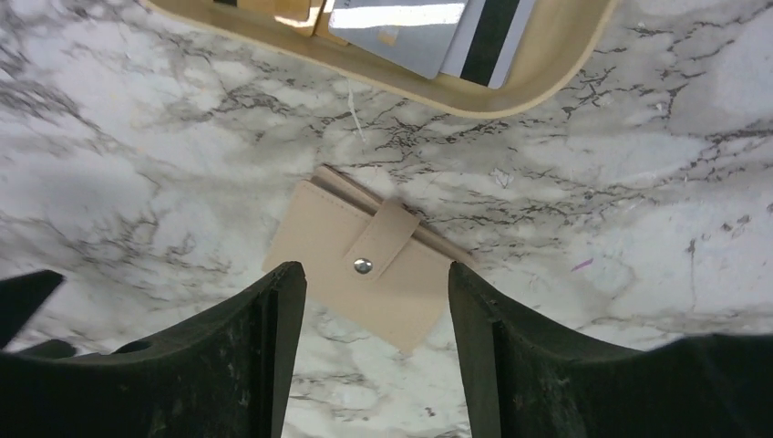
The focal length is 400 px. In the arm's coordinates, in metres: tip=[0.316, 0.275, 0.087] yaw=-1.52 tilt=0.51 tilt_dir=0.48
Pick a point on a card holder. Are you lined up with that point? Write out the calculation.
Card holder: at (376, 269)
Where the gripper would land: (406, 210)
Error right in the image ≈ -0.015 m
Error up in the image ≈ -0.032 m
Image right, in the arm's axes = (cos(yaw), sin(yaw)) = (cos(-1.52), sin(-1.52)) = (0.051, -0.999)
Image up, in the arm's axes = (-sin(yaw), cos(yaw)) = (0.999, 0.051)
Move = error right * image right + error up * image up = -0.015 * (0.051, -0.999) + (-0.032) * (0.999, 0.051) = (-0.033, 0.013) m
Target = tip + move = (0.316, 0.275) + (-0.033, 0.013) = (0.283, 0.288) m
Length of the move = sqrt((-0.033)^2 + 0.013^2) = 0.035 m
Lined up (within 0.02 m)? 0.035 >= 0.02, so no
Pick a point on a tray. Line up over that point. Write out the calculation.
Tray: at (564, 27)
Where the gripper would land: (406, 210)
Error right in the image ≈ 0.063 m
Error up in the image ≈ 0.084 m
Image right, in the arm's axes = (cos(yaw), sin(yaw)) = (cos(-1.52), sin(-1.52)) = (0.051, -0.999)
Image up, in the arm's axes = (-sin(yaw), cos(yaw)) = (0.999, 0.051)
Move = error right * image right + error up * image up = 0.063 * (0.051, -0.999) + 0.084 * (0.999, 0.051) = (0.087, -0.059) m
Target = tip + move = (0.316, 0.275) + (0.087, -0.059) = (0.403, 0.216) m
Length of the move = sqrt(0.087^2 + (-0.059)^2) = 0.105 m
Lined up before the move (within 0.02 m)? 0.105 >= 0.02, so no
